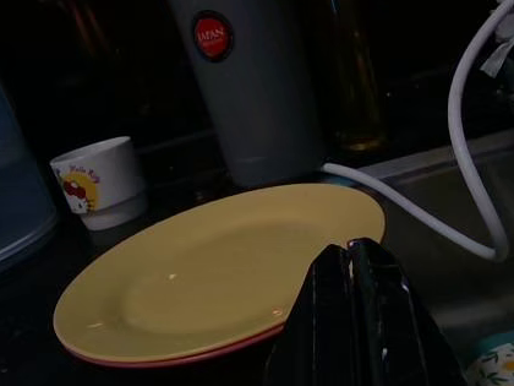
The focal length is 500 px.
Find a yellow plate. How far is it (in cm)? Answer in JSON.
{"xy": [208, 278], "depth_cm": 34.6}
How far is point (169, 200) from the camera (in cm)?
58.0
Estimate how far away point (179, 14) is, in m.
0.48
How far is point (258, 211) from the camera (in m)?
0.42
